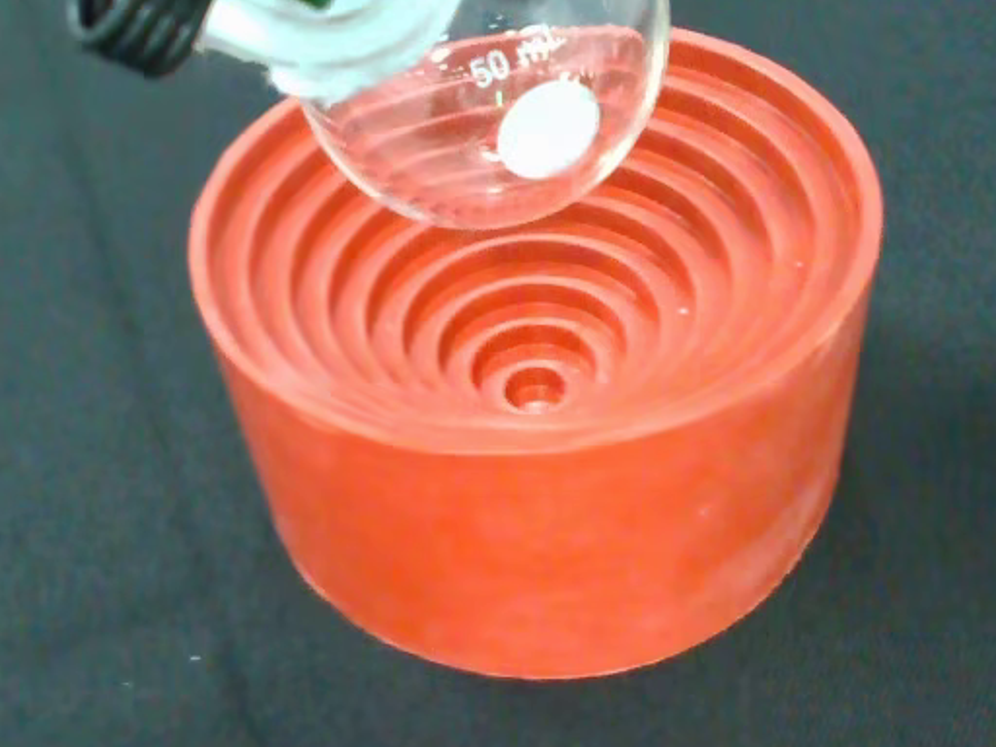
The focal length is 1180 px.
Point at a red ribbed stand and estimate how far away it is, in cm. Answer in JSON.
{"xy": [545, 444], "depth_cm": 13.4}
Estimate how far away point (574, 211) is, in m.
0.193
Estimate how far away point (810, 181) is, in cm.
16.5
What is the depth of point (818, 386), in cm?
14.7
